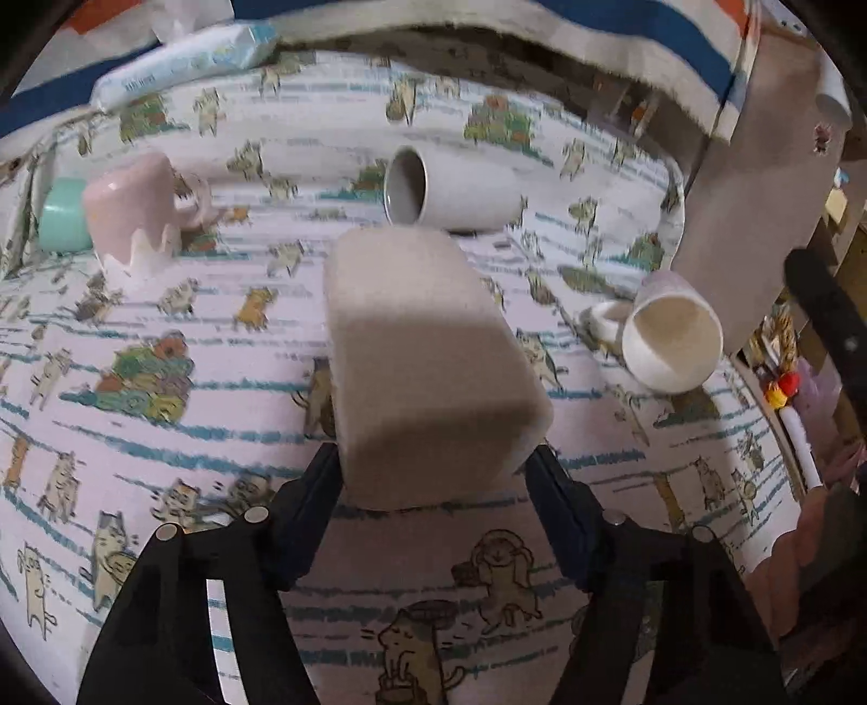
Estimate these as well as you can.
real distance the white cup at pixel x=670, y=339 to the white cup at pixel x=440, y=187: 22.5 centimeters
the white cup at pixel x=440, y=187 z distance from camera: 24.2 centimeters
